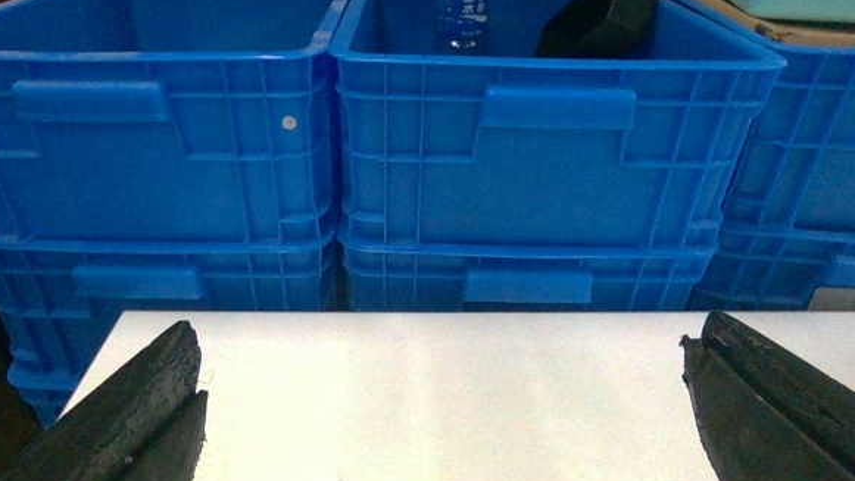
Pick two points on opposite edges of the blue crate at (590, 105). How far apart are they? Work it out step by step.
Real size ≈ 29.7 cm
Edges: (342, 102), (760, 108)
Apparent size = √((760 - 342)² + (108 - 102)²) = 418 px
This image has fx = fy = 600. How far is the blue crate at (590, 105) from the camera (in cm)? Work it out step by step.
Depth = focal length × real size / apparent size = 600 × 29.7 / 418 = 42.6 cm
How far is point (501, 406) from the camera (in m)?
0.407
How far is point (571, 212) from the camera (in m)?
0.464
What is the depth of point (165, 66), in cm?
39.4
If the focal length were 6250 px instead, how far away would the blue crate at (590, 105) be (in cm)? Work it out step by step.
Depth = focal length × real size / apparent size = 6250 × 29.7 / 418 = 444.1 cm
